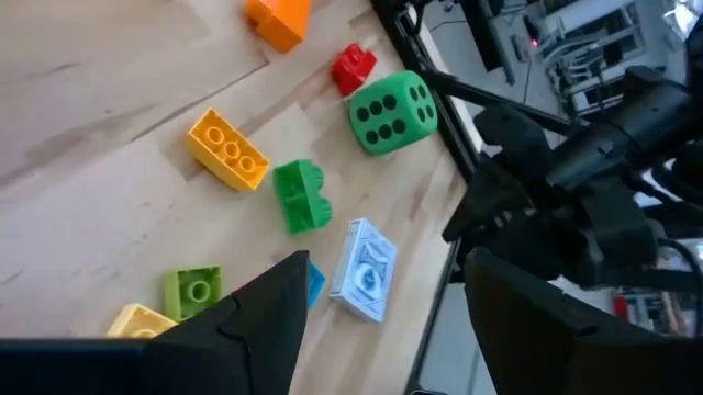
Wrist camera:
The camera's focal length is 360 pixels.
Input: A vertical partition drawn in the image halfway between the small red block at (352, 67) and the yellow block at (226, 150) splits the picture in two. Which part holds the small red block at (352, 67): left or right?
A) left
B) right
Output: B
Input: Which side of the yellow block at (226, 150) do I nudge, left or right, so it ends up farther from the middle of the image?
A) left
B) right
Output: B
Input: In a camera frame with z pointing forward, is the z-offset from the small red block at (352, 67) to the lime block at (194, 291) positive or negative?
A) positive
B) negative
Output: B
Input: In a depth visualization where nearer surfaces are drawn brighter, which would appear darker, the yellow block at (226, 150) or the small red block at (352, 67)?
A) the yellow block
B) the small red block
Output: B
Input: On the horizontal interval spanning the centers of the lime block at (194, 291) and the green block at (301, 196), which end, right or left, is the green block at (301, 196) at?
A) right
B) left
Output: A
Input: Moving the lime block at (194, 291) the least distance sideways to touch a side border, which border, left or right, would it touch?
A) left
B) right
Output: A
